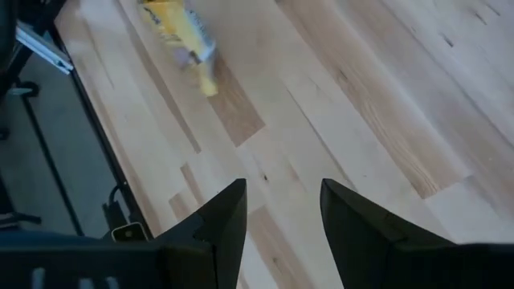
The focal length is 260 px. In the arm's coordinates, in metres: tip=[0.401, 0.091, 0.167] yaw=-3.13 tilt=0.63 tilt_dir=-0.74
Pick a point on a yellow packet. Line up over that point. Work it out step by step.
Yellow packet: pixel (175, 21)
Going straight down, the gripper lands at: (349, 172)
Error right in the picture ≈ -0.144 m
Error up in the picture ≈ 0.146 m
Picture right, in the arm's axes = (cos(yaw), sin(yaw)) = (cos(-3.13), sin(-3.13)) = (-1.000, -0.012)
Picture up, in the arm's axes = (-sin(yaw), cos(yaw)) = (0.012, -1.000)
Move = error right * picture right + error up * picture up = -0.144 * (-1.000, -0.012) + 0.146 * (0.012, -1.000) = (0.146, -0.144) m
New position = tip + move = (0.401, 0.091) + (0.146, -0.144) = (0.547, -0.053) m
Length of the move = sqrt(0.146^2 + (-0.144)^2) = 0.205 m
Lined up to begin with (within 0.02 m)? 0.205 >= 0.02, so no
